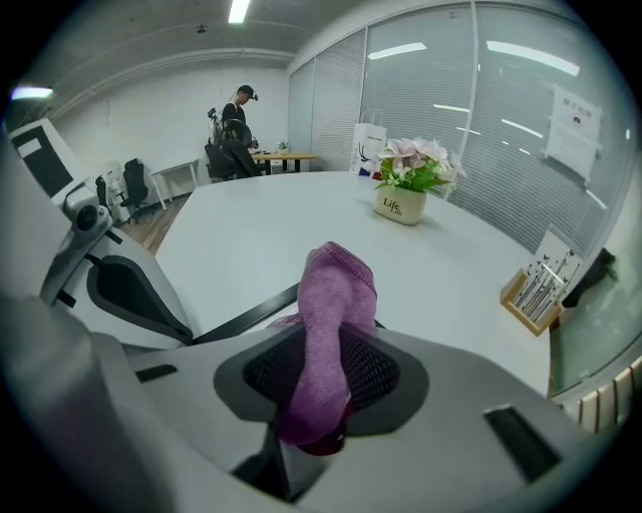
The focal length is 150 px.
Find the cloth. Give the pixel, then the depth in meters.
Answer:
(336, 292), 0.119 meters

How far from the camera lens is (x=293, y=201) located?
379 mm

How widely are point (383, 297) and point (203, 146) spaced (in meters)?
4.04

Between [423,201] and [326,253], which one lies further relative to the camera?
[423,201]

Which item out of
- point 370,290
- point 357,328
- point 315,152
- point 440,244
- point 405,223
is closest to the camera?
point 357,328

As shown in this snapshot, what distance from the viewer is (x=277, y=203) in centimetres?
36.4

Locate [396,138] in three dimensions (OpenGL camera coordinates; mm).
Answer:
(678, 1049, -1130)

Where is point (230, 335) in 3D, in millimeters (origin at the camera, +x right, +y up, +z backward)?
(-80, -72, -110)

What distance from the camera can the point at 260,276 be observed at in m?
0.18

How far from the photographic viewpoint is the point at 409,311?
0.15 m

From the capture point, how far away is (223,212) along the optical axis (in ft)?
1.03

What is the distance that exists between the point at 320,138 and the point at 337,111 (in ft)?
1.78

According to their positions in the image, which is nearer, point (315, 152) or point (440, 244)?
point (440, 244)

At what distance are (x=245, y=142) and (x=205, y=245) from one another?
0.74 meters

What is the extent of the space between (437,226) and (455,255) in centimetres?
12.9

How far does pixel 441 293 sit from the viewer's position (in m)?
0.17

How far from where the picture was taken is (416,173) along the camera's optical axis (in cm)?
24.8

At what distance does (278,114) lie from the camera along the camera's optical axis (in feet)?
8.41
